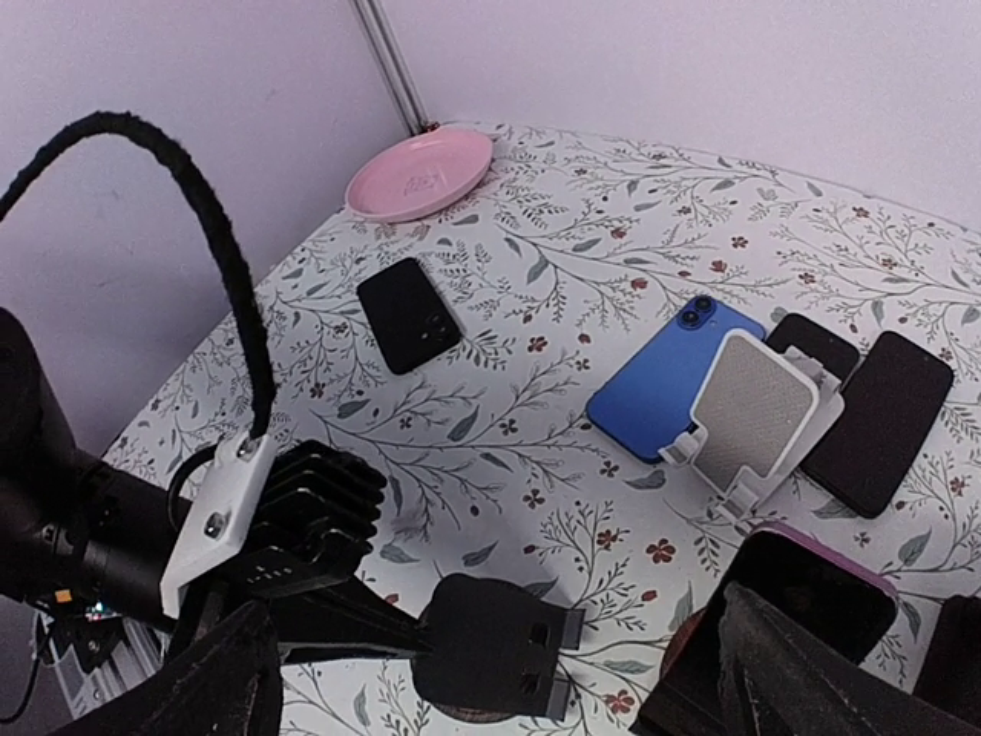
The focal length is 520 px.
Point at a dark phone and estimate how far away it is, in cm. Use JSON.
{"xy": [897, 390], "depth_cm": 29.5}
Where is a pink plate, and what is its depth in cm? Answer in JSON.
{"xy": [417, 177], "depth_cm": 65.7}
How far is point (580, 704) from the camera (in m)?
0.254
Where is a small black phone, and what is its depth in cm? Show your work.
Position in the image: (414, 325)
Opposite edges: (374, 332), (439, 297)
Span in pixels = sqrt((439 - 374)^2 + (332 - 297)^2) = 74 px
Actual span: about 7.0 cm
Depth = focal length * actual span / span in pixels = 520 * 7.0 / 74 = 49.2 cm
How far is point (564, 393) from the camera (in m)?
0.392
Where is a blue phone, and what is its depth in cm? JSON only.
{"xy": [641, 407], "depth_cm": 35.8}
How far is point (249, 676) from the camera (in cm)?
8.0
